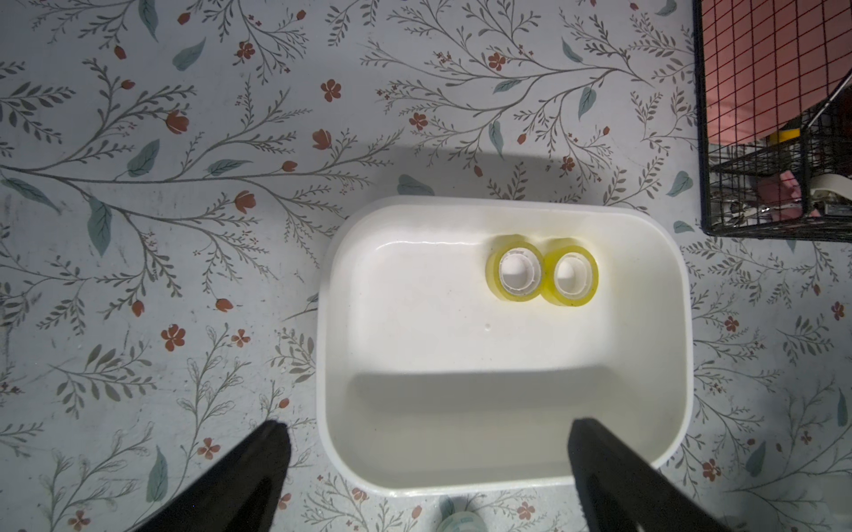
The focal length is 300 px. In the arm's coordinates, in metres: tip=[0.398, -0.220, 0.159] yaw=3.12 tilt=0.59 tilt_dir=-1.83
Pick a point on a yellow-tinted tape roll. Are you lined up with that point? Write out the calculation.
Yellow-tinted tape roll: pixel (551, 292)
Where the gripper would land: (397, 353)
Error right in the picture ~ 0.123 m
Error up in the picture ~ 0.045 m
Picture right, in the arm's axes = (cos(yaw), sin(yaw)) = (cos(3.12), sin(3.12)) = (-1.000, 0.022)
Picture up, in the arm's axes = (-sin(yaw), cos(yaw)) = (-0.022, -1.000)
Move = error right * picture right + error up * picture up = 0.123 * (-1.000, 0.022) + 0.045 * (-0.022, -1.000) = (-0.124, -0.042) m
Goal = tip + move = (0.398, -0.220) + (-0.124, -0.042) = (0.274, -0.262) m
Distance to move = sqrt((-0.124)**2 + (-0.042)**2) = 0.131 m
Lined up (within 0.02 m)? 0.131 >= 0.02, so no
